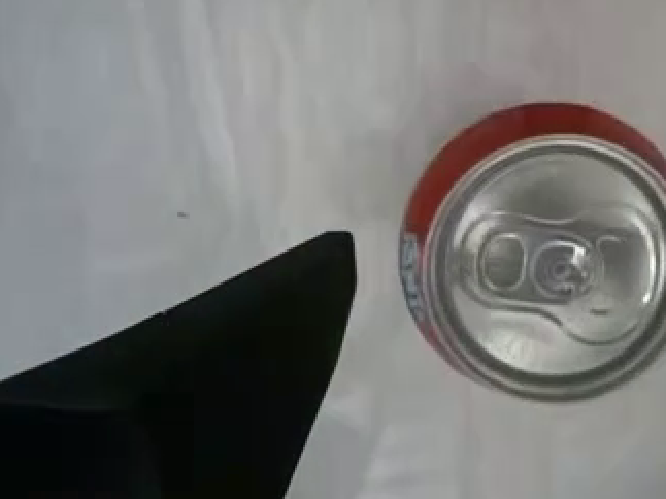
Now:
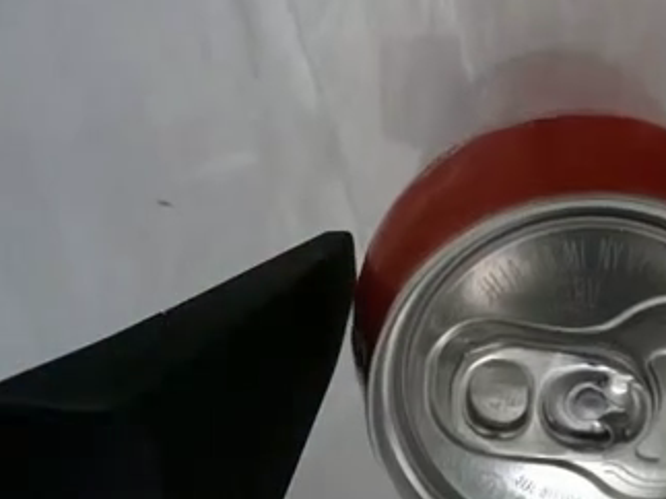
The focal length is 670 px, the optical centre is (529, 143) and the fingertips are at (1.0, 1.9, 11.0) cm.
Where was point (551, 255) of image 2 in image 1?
[538, 175]
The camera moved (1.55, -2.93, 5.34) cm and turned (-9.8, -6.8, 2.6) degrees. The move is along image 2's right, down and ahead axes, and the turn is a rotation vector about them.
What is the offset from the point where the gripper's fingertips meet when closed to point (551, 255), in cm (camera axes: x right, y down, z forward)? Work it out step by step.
Same point in image 1: (538, 175)
Lens distortion: small
Corrected for the turn = (538, 175) rotated by (9.8, 6.8, -2.6) degrees = (617, 57)
Parallax in y = 57 - 255 = -198 px
Pixels from centre = 57 - 143 = -86 px
Depth = (focal length · move down - pixels from centre · move ahead) / parallax = (670 · (-2.93) - (-86) · 5.34) / (-198) = (-1963.1 - (-459.24)) / (-198) = -1503.86 / (-198) = 7.6 cm
Right of the camera = (x - centre x) · depth / focal length = (551 - 529) · 7.6 / 670 = 0.2 cm
Down from the camera = (y - centre y) · depth / focal length = (255 - 143) · 7.6 / 670 = 1.3 cm
Offset = (right, down, depth) - fingertips = (0.2, 1.3, 7.6) - (1.0, 1.9, 11.0) = (-0.8, -0.6, -3.4) cm
If I closed now, would that point be between the fingertips? maybe
